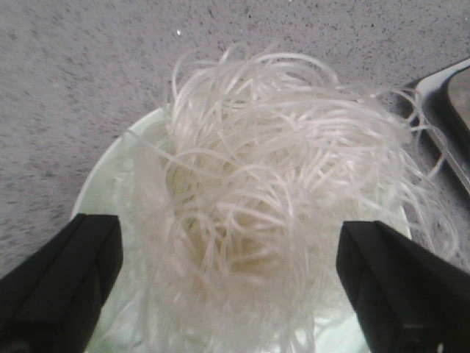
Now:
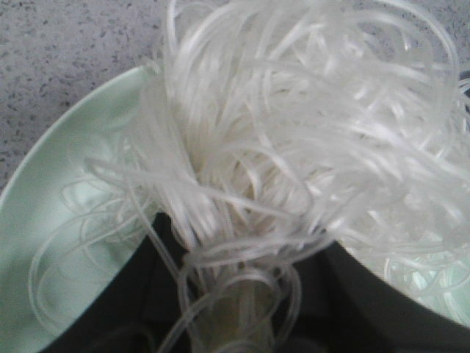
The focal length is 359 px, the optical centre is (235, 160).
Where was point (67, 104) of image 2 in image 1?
[116, 136]
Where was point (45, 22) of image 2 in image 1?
[100, 87]
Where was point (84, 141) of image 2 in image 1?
[128, 157]
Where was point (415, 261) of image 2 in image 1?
hidden
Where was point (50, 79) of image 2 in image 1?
[105, 122]
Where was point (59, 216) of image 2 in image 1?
[115, 206]
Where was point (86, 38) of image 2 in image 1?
[126, 94]
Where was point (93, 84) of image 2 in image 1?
[131, 123]
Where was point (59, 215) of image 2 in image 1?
[115, 205]
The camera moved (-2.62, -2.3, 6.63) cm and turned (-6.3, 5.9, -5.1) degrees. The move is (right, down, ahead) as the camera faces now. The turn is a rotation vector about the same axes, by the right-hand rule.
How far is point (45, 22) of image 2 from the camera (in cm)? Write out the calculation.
Same point in image 1: (100, 87)
Lens distortion: small
Corrected for the turn = (100, 87) rotated by (6.3, -5.9, 5.1) degrees = (60, 26)
Shift in x = 60 − 45 = 15 px
Pixels from centre = 60 − 235 = -175 px
Depth = (focal length × move right − pixels from centre × move ahead) ÷ shift = (359 × (-2.62) − (-175) × 6.63) ÷ 15 = (-940.58 − (-1160.25)) ÷ 15 = 219.67 ÷ 15 = 14.6 cm
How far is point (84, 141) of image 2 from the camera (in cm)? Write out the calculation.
Same point in image 1: (128, 157)
Lens distortion: small
Corrected for the turn = (128, 157) rotated by (6.3, -5.9, 5.1) degrees = (88, 105)
Shift in y = 105 − 141 = -36 px
Pixels from centre = 105 − 160 = -55 px
Depth = (focal length × move down − pixels from centre × move ahead) ÷ shift = (359 × (-2.3) − (-55) × 6.63) ÷ (-36) = (-825.7 − (-364.65)) ÷ (-36) = -461.05 ÷ (-36) = 12.8 cm
